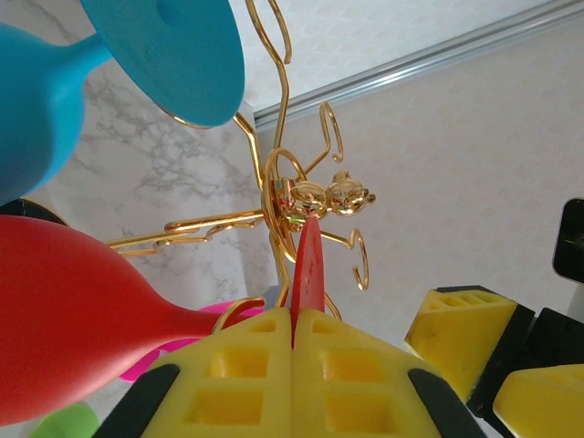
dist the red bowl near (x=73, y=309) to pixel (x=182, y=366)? approx. 7.9 cm
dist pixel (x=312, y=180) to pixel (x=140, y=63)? approx. 77.1 cm
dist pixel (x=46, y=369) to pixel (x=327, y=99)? approx. 80.8 cm
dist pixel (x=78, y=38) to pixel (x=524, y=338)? approx. 55.2 cm
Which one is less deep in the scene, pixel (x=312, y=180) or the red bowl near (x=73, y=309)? the red bowl near (x=73, y=309)
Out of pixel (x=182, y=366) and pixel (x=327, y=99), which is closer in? pixel (x=182, y=366)
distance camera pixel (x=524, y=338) approx. 18.1 cm
